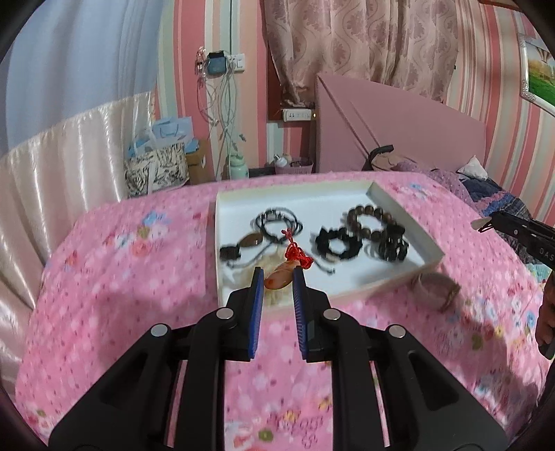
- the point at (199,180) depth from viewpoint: 83.6 centimetres.
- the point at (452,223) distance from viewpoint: 36.0 centimetres.
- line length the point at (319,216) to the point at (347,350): 33.3 centimetres.
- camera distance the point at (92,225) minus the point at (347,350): 27.6 centimetres.
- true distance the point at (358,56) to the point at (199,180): 102.6 centimetres.
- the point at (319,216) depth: 38.0 centimetres.
